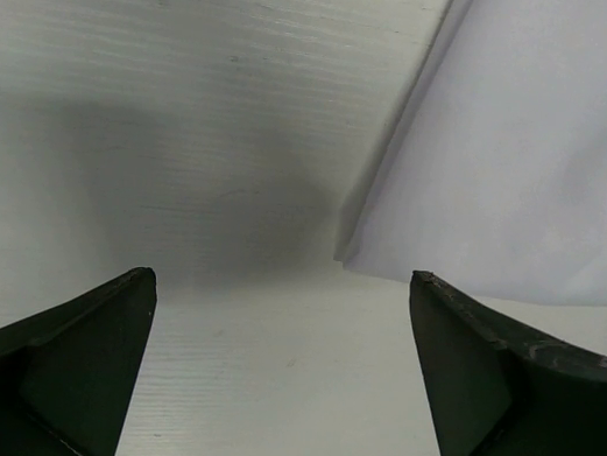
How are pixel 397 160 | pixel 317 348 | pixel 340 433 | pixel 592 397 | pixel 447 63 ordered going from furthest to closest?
pixel 340 433 > pixel 317 348 > pixel 397 160 > pixel 447 63 > pixel 592 397

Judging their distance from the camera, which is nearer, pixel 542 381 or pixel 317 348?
pixel 542 381

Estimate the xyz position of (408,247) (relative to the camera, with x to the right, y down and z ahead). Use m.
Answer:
(0.051, 0.010, 0.222)

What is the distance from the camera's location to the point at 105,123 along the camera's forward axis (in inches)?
6.37

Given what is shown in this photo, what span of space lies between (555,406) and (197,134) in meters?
0.14

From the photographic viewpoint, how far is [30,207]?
0.18 meters

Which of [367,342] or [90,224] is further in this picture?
[367,342]

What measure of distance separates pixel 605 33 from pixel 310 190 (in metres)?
0.13

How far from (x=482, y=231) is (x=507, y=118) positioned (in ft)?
0.19

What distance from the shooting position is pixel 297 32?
155mm

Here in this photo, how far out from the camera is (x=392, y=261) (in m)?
0.23

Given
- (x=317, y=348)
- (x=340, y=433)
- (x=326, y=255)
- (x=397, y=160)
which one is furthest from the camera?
(x=340, y=433)

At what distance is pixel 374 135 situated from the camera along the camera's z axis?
18.3 centimetres

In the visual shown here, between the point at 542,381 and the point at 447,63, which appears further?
the point at 447,63

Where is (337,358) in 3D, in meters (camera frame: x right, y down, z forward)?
(0.019, 0.075, 0.262)

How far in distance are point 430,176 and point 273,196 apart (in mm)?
69

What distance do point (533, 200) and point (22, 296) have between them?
9.40 inches

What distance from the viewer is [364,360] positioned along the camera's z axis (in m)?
0.27

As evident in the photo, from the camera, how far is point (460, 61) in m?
0.17

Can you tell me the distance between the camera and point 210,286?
21.4cm

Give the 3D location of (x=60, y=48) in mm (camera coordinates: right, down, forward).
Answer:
(-79, -58, 145)

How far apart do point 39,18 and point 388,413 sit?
0.943 feet

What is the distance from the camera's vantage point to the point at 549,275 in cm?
25.1
